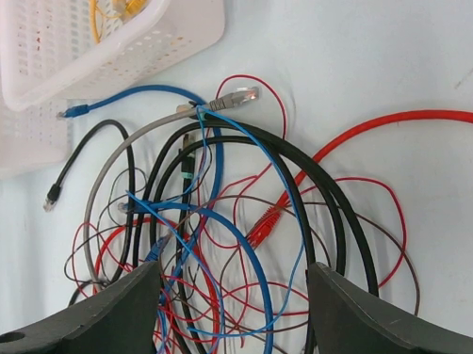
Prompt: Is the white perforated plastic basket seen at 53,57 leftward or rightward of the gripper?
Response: left

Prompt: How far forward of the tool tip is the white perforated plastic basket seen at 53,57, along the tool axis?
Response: approx. 0.332 m

